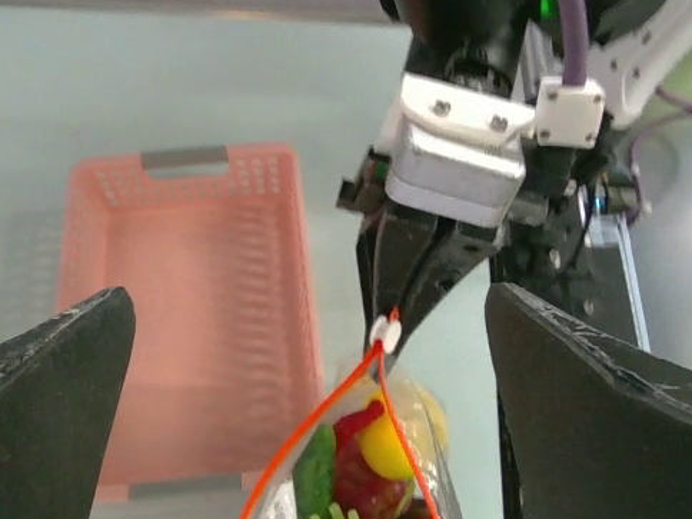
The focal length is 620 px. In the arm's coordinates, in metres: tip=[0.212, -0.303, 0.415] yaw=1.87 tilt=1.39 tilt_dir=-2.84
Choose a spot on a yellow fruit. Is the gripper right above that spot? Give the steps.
Yellow fruit: at (386, 448)
Where the gripper would land: (322, 461)
Error right in the image ≈ 0.039 m
Error up in the image ≈ 0.007 m
Image right, in the arm's axes = (cos(yaw), sin(yaw)) = (cos(1.87), sin(1.87)) = (-0.295, 0.956)
Image up, in the arm's axes = (-sin(yaw), cos(yaw)) = (-0.956, -0.295)
Move = error right · image right + error up · image up = 0.039 · (-0.295, 0.956) + 0.007 · (-0.956, -0.295) = (-0.018, 0.035) m
New position = tip + move = (0.212, -0.303) + (-0.018, 0.035) = (0.194, -0.268) m
Distance to move = √((-0.018)² + 0.035²) = 0.039 m
Lined up (within 0.02 m)? 0.039 ≥ 0.02, so no
